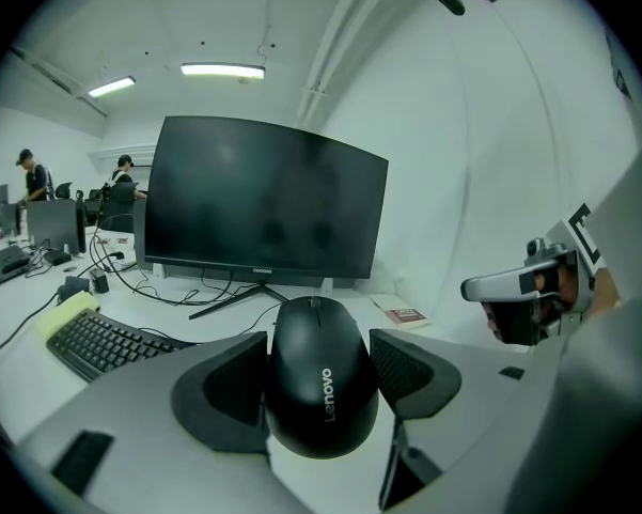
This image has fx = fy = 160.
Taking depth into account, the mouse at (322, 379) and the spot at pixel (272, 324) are 309 mm apart.
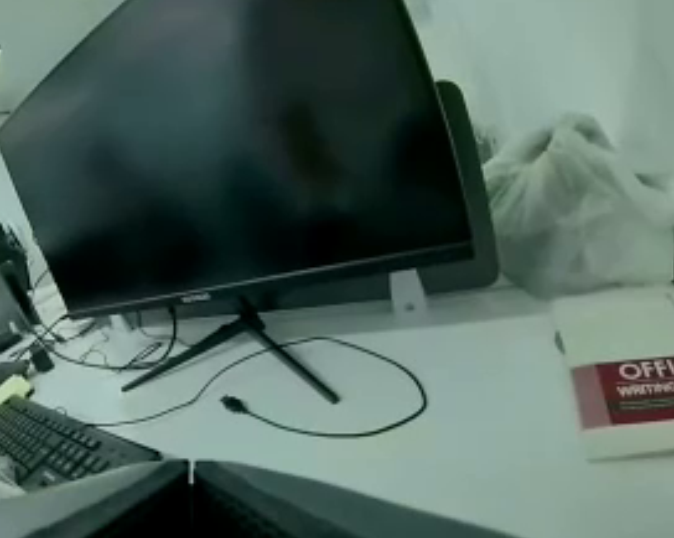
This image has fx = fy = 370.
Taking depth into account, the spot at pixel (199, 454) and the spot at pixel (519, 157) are 519 mm apart.
